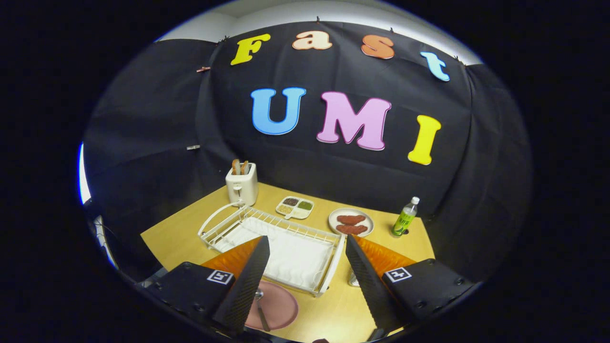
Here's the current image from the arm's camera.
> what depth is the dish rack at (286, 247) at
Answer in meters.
Approximately 0.458 meters
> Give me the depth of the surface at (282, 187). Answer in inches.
Approximately 36.8 inches
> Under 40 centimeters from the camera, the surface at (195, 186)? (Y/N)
N
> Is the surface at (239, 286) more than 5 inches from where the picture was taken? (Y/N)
N
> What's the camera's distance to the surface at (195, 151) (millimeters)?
Approximately 865 millimeters
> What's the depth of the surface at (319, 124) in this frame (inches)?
Approximately 29.3 inches
